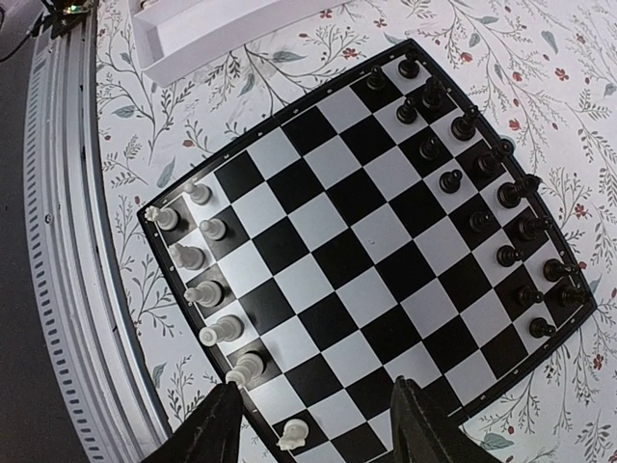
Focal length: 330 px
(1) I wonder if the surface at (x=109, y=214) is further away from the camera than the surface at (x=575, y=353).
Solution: Yep.
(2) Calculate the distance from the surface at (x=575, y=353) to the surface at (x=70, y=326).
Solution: 47.4 cm.
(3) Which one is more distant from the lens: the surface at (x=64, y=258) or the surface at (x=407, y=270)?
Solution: The surface at (x=64, y=258).
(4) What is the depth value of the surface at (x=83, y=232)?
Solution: 27.6 cm.
